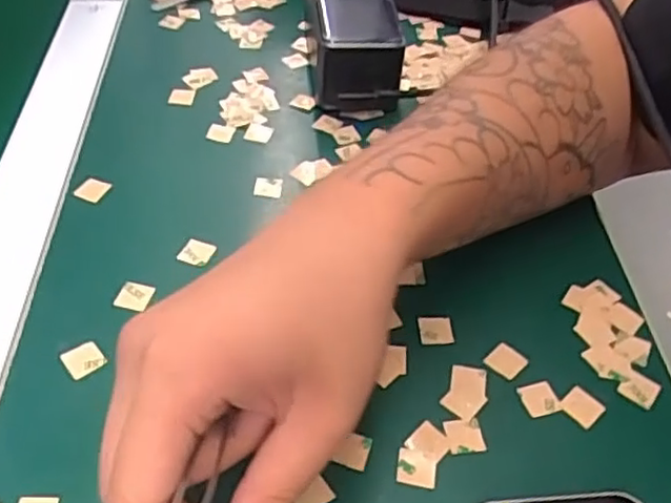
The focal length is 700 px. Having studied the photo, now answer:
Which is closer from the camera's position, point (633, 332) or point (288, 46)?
point (633, 332)

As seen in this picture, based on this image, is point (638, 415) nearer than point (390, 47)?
Yes

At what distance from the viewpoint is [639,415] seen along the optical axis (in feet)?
1.008

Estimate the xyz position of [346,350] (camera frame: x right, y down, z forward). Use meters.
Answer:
(0.004, 0.032, 0.229)

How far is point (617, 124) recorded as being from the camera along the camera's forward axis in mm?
350

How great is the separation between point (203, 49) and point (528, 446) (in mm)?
349

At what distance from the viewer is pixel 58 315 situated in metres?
0.323

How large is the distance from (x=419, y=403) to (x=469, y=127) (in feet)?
0.399

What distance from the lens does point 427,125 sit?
0.300 metres

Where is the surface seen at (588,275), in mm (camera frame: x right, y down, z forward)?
(130, 12, 361)

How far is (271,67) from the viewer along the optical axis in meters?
0.482

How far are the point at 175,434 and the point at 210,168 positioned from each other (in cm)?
24.3

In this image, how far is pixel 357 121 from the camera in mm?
448

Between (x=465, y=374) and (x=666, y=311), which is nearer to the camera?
(x=465, y=374)

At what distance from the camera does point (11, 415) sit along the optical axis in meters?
0.286

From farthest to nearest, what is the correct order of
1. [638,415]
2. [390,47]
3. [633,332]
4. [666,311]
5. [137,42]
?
[666,311], [137,42], [390,47], [633,332], [638,415]

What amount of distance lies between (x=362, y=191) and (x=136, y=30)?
316mm

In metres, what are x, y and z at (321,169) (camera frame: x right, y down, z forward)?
(-0.008, -0.048, 0.410)

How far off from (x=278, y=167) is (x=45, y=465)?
0.210 metres

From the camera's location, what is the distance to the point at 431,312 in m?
0.339

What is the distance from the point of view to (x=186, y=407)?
19.9 cm

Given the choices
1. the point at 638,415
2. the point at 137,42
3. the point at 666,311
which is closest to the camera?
the point at 638,415

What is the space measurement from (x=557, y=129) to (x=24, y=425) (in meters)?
0.267
